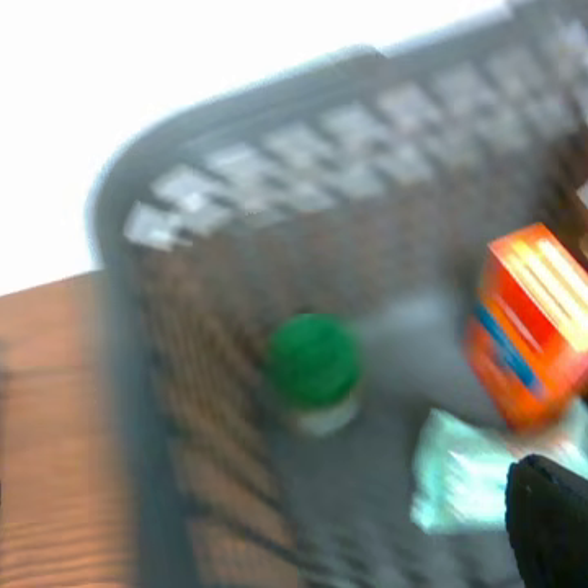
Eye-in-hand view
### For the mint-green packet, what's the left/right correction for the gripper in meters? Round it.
Right: 0.16 m.

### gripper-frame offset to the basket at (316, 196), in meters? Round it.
Right: 0.05 m, down: 0.03 m, forward: 0.28 m.

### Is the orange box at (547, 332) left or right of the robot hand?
Right.

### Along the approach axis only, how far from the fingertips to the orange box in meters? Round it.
About 0.20 m.

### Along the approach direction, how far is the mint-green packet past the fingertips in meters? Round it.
About 0.22 m.

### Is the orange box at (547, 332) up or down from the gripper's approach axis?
Down.

